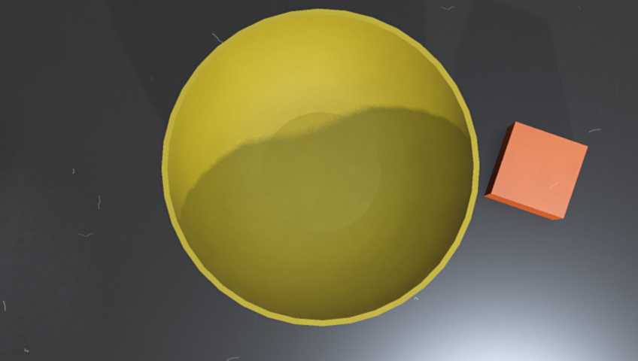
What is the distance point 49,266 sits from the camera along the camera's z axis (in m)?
0.962

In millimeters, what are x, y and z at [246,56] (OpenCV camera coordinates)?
(-40, -68, 930)

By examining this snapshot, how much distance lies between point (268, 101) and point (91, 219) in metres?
0.121

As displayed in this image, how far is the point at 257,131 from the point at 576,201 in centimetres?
18.5

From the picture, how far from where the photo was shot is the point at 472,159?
35.61 inches

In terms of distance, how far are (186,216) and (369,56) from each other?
13.4 centimetres

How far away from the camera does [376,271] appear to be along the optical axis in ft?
3.080

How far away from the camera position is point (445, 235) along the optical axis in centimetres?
91.9

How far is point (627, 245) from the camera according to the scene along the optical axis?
0.962 metres

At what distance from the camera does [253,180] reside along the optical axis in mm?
959

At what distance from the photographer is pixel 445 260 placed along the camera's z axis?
900mm

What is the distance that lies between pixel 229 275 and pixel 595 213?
0.695 ft

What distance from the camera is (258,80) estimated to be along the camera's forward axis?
94.6cm

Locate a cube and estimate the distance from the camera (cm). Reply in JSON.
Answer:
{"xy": [536, 171], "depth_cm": 92.2}

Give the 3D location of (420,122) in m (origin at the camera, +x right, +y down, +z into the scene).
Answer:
(0.056, -0.032, 0.945)
